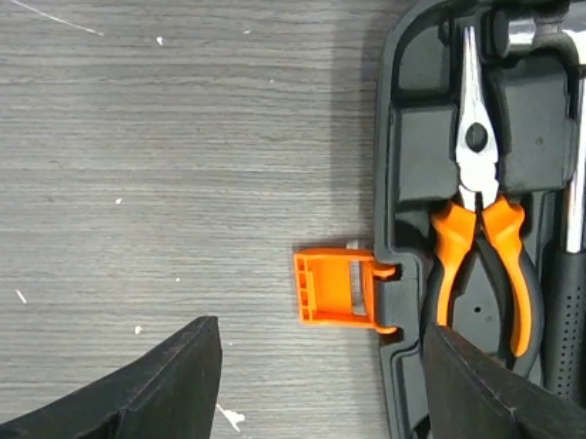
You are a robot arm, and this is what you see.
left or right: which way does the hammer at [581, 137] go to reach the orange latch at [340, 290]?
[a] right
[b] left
[b] left
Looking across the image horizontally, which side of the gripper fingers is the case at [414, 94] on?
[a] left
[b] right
[b] right
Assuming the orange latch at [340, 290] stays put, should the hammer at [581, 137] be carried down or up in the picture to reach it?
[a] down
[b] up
[a] down
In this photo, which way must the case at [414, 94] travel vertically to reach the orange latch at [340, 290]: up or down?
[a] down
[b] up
[a] down
